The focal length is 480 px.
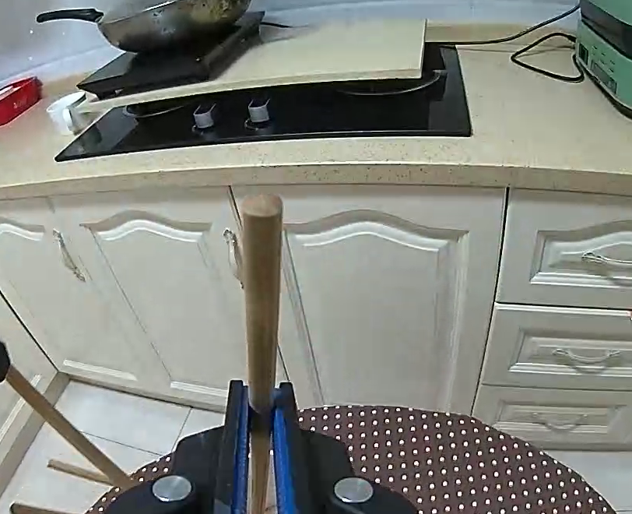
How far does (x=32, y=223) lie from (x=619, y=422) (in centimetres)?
133.2

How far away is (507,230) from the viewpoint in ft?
2.095

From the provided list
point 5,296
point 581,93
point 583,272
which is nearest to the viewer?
point 583,272

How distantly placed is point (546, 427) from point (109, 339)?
1.055 meters

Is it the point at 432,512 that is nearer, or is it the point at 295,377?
the point at 432,512

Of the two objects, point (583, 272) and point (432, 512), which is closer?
point (432, 512)

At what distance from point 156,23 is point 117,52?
555 millimetres

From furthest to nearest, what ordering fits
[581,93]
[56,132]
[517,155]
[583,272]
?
[56,132], [581,93], [583,272], [517,155]

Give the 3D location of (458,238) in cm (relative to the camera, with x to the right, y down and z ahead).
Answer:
(20.5, -2.7, 66.8)

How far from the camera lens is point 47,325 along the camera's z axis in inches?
45.36

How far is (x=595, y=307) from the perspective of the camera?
681 mm

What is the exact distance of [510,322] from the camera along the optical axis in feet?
2.458

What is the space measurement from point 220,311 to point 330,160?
16.41 inches

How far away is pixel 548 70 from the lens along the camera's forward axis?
2.607 ft

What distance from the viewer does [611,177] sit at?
53.4 centimetres

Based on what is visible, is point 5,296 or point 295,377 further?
point 5,296

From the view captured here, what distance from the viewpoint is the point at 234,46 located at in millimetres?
830

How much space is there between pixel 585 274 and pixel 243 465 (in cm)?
70.8

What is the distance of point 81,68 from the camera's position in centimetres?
124.9

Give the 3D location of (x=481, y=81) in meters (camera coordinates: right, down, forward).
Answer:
(0.297, -0.308, 0.775)

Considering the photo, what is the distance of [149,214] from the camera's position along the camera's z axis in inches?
30.67

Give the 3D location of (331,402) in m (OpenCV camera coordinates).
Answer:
(0.038, 0.322, 1.039)

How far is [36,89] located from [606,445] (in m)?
1.889
